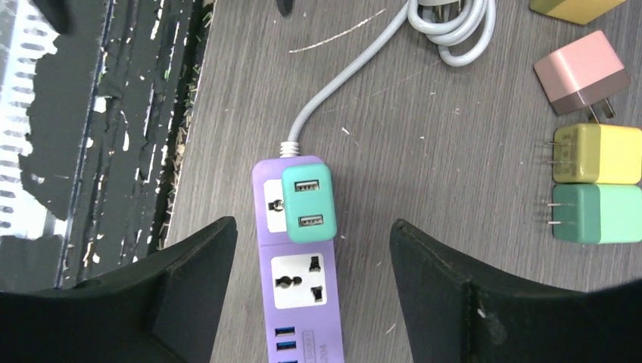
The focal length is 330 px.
### To make space for a caption beside the teal USB plug near [306, 179], away from the yellow plug near [596, 147], should the image be padded on the right or left edge?
left

### Turn the picture upside down. Is the yellow plug near [596, 147] now to the left or right of the teal USB plug near [306, 179]?
left

